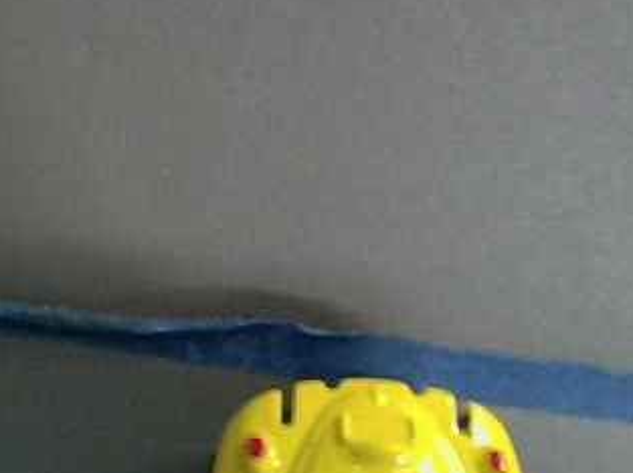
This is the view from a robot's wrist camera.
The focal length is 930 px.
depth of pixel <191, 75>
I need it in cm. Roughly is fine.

It's 14cm away.

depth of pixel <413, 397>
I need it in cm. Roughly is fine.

It's 13cm away.

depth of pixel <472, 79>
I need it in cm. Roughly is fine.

It's 14cm away.

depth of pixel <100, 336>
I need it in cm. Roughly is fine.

It's 15cm away.

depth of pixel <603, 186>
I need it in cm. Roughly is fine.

It's 15cm away.

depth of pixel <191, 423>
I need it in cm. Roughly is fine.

It's 16cm away.

